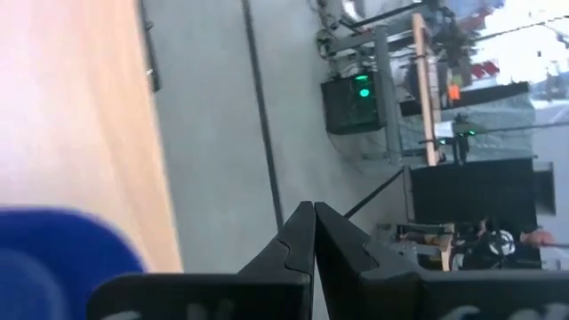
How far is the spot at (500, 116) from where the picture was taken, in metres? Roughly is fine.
3.35m
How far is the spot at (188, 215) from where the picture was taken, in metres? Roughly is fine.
1.40m
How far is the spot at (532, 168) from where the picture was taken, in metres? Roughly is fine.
3.63m
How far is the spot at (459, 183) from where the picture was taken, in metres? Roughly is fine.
4.10m
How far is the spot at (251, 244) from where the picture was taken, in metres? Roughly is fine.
1.75m
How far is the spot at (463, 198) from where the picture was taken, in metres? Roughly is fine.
4.10m
